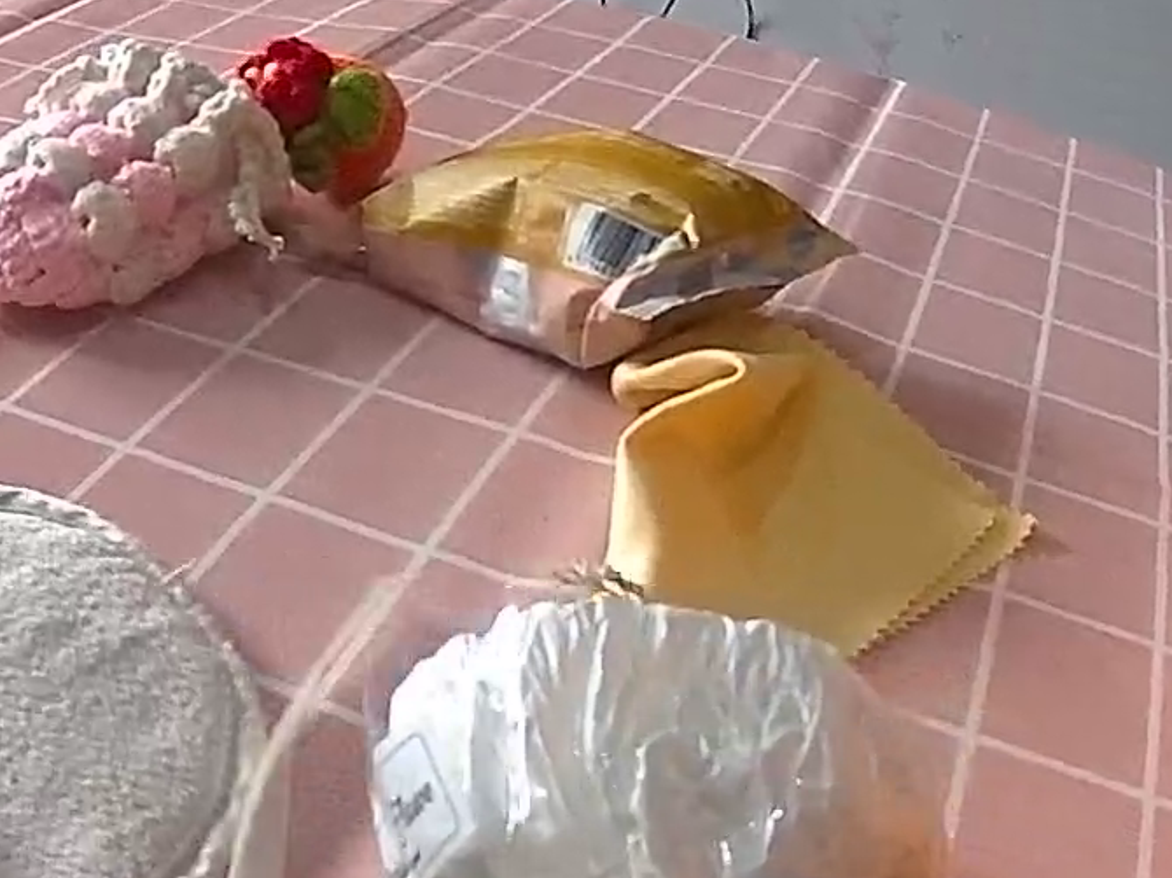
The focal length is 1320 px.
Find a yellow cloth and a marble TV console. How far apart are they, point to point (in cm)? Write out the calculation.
Yellow cloth: pixel (774, 485), depth ≈ 28.6 cm
Marble TV console: pixel (1094, 27), depth ≈ 129.2 cm
Offset in the image plane ≈ 77.8 cm
Depth offset = 129.2 − 28.6 = 100.6 cm
Total distance = √(offset in the image plane² + depth offset²) = √(77.8² + 100.6²) = 127.2 cm
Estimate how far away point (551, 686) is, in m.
0.15
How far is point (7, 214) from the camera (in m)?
0.29
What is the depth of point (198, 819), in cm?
20.3
